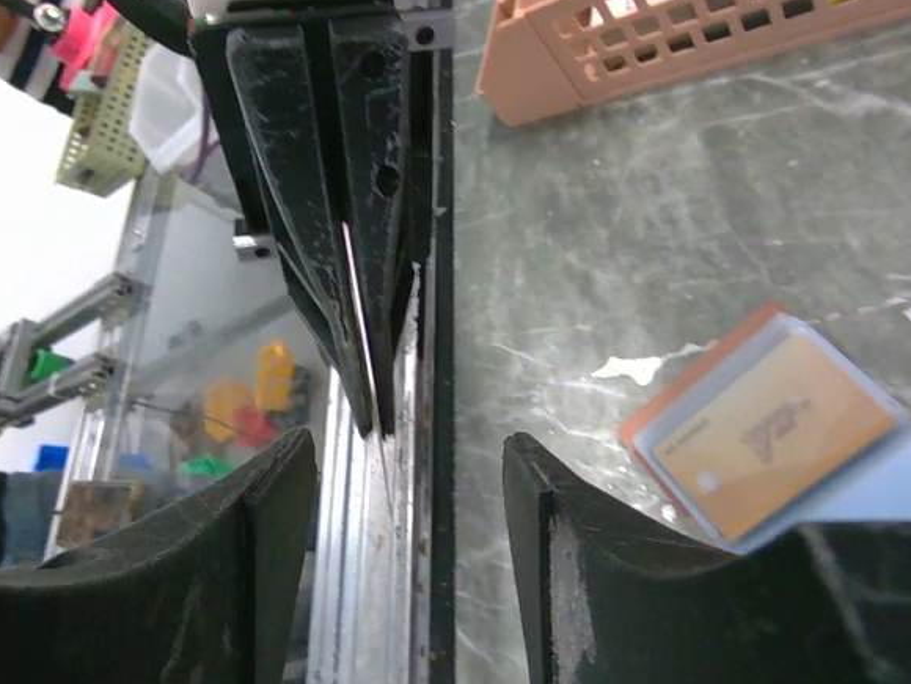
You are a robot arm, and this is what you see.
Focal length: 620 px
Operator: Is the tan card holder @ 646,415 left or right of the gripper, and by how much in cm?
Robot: right: 11.4 cm
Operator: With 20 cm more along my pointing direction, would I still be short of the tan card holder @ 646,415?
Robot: no
